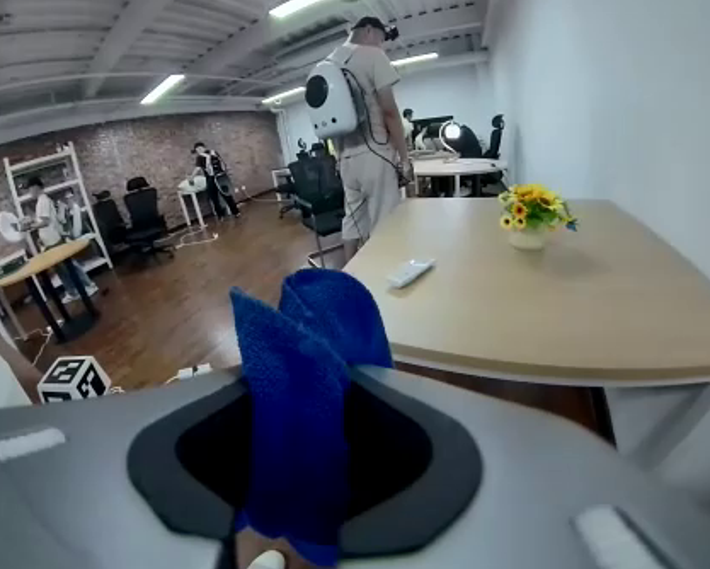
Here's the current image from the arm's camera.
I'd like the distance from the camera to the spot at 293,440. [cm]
8.7 cm.
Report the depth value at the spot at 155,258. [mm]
2857 mm.
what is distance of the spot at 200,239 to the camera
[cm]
334.0 cm.
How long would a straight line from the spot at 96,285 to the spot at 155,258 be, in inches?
34.3 in.
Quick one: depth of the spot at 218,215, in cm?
422.9 cm.
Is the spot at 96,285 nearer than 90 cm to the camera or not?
No.
